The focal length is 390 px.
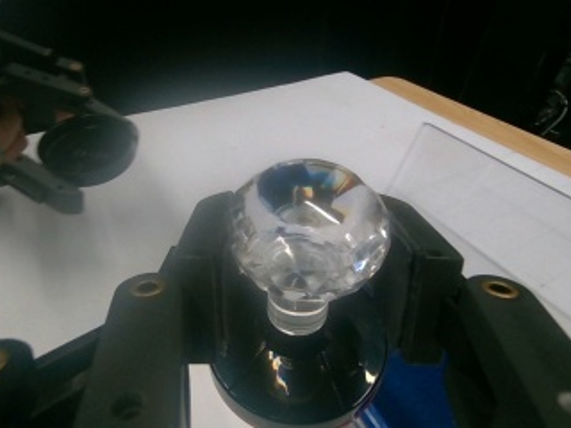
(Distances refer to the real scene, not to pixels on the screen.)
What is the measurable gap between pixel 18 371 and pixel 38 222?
11.36 inches

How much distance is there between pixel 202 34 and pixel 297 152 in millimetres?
812

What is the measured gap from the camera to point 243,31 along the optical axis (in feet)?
3.712

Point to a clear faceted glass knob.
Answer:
[311, 230]

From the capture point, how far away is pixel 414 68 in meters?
1.396

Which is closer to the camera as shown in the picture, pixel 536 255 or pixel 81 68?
pixel 536 255

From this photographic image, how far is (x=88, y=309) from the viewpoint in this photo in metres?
0.234

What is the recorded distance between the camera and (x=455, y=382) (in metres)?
0.070

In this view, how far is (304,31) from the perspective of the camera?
1.294m

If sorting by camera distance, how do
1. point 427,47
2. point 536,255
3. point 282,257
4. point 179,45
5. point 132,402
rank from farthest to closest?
point 427,47
point 179,45
point 536,255
point 282,257
point 132,402

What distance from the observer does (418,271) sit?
7.4 centimetres

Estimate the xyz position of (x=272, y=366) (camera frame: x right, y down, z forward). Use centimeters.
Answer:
(-0.3, 3.5, 8.8)

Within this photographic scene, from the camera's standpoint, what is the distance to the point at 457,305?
0.072m

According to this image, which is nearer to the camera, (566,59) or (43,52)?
(43,52)

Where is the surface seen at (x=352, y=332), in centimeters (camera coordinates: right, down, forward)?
(1.6, 2.9, 9.4)

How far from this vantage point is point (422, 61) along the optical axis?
1.371 metres

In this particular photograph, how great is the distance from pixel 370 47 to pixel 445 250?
5.093 ft

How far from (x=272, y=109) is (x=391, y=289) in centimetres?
41.5
